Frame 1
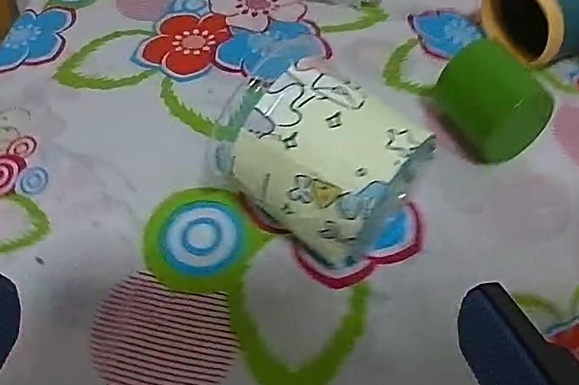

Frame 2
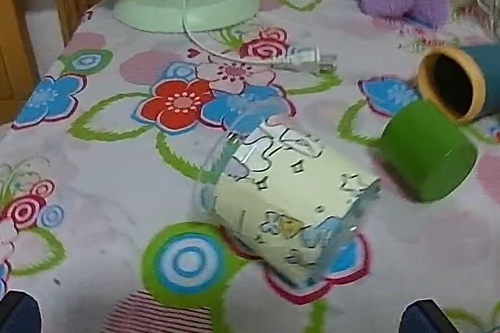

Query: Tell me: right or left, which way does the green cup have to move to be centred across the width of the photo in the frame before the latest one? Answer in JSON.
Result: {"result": "left"}
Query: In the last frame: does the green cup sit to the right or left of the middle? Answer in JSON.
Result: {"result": "right"}
